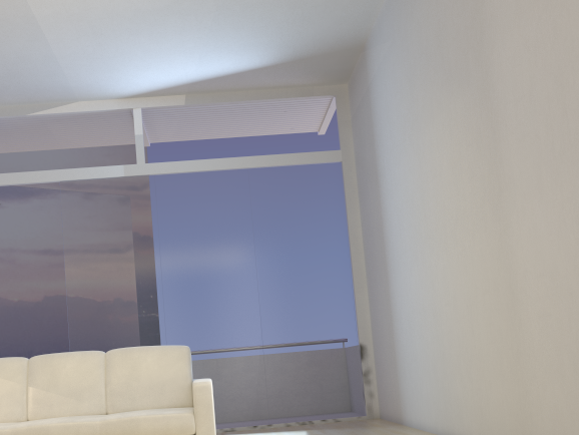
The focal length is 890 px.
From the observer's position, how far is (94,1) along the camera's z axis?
7065 millimetres

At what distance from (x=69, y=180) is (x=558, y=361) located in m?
6.33

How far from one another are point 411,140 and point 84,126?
180 inches

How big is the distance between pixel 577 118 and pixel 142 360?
389cm

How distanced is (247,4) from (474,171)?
2.88 metres

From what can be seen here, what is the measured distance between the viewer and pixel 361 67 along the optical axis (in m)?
8.84

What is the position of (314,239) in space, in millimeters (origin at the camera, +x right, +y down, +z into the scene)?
(260, 231, 9447)

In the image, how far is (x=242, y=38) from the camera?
26.7 feet

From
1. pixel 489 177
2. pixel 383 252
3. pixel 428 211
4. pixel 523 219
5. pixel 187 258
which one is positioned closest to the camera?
pixel 523 219

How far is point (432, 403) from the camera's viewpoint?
6.82m

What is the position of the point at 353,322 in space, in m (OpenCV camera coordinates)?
(0.67, 1.10, 9.33)

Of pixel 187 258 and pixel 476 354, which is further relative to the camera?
pixel 187 258

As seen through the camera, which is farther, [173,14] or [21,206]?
[21,206]

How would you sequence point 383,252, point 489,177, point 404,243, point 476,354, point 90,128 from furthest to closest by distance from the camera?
point 90,128
point 383,252
point 404,243
point 476,354
point 489,177

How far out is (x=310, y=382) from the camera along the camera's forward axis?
917 centimetres

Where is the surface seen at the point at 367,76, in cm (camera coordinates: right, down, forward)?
(74, -134, 857)

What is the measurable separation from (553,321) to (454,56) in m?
2.05

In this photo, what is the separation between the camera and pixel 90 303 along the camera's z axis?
914cm

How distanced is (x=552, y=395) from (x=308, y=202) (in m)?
5.37

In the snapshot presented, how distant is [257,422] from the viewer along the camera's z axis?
906 cm

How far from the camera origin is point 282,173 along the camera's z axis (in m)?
9.54

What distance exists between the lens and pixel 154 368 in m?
6.57
